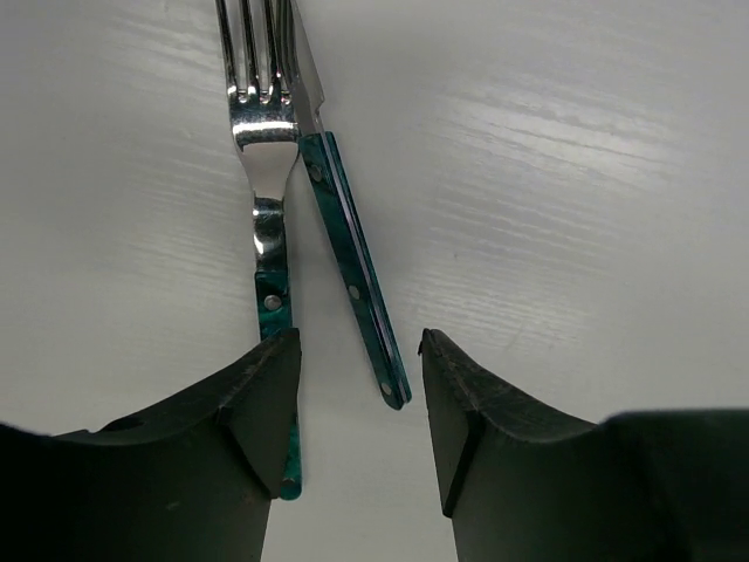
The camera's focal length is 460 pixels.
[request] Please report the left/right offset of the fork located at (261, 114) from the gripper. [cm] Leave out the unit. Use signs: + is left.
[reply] 3.2
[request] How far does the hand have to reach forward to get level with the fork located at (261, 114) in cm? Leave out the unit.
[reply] 5.7
